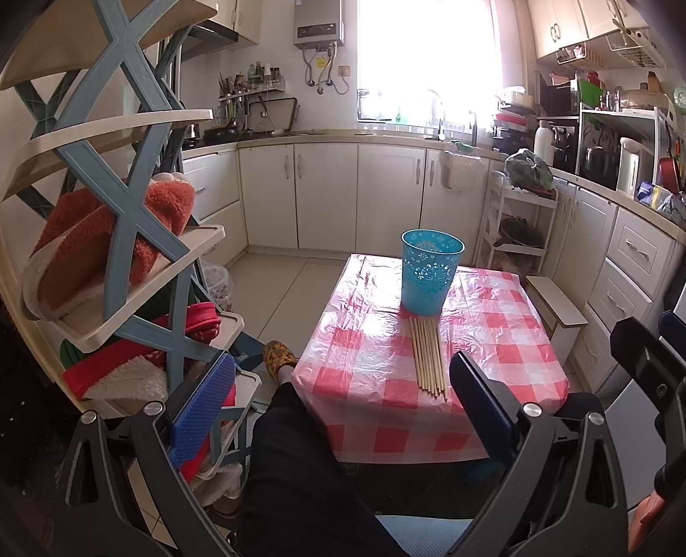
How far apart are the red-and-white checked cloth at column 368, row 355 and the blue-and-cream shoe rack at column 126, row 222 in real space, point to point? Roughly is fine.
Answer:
41 centimetres
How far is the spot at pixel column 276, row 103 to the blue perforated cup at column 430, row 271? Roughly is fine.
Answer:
184 centimetres
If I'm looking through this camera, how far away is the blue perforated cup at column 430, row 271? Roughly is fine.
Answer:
49 centimetres
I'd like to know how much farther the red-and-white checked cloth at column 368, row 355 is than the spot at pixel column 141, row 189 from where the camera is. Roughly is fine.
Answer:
27 centimetres
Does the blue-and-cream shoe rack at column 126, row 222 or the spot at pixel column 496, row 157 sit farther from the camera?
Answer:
the spot at pixel column 496, row 157
